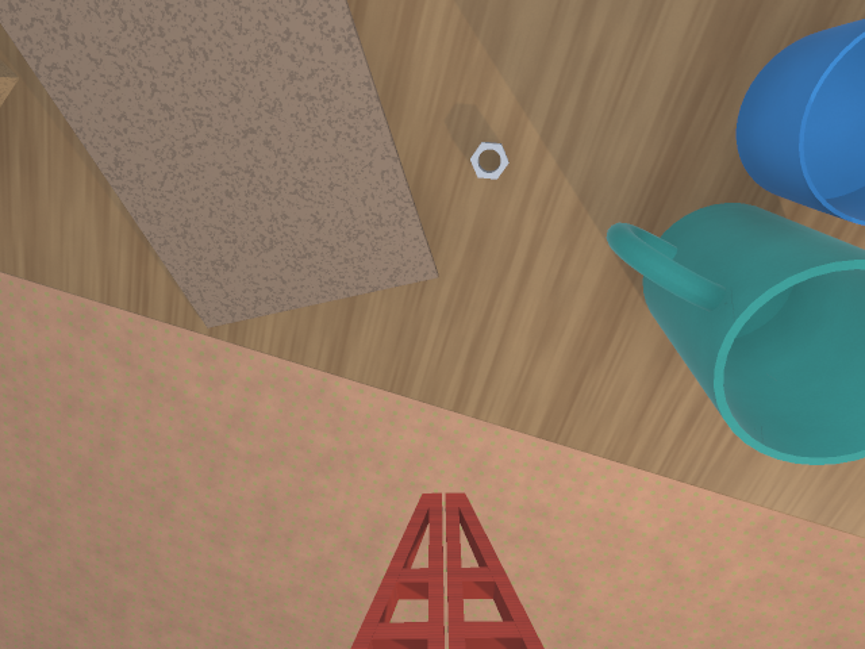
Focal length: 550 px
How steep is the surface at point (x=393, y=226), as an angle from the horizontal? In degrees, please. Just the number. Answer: 17
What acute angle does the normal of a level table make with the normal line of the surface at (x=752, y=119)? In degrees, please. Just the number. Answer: 89
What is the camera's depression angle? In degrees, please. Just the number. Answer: 67
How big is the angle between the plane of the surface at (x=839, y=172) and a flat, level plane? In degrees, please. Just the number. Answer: 0
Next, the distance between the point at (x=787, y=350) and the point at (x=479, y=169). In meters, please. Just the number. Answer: 0.164
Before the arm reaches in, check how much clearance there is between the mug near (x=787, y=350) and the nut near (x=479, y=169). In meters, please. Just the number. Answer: 0.058
